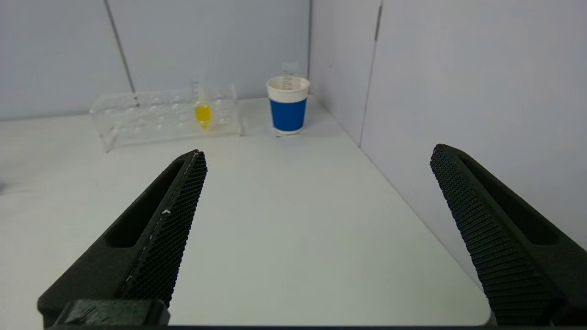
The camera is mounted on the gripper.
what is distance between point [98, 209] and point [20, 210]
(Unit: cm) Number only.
10.1
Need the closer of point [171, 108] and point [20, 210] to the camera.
point [20, 210]
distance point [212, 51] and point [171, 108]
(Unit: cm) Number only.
15.2
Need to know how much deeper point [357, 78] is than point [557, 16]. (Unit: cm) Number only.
29.0
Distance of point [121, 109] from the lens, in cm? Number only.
49.4
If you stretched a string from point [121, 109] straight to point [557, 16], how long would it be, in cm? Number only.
55.2
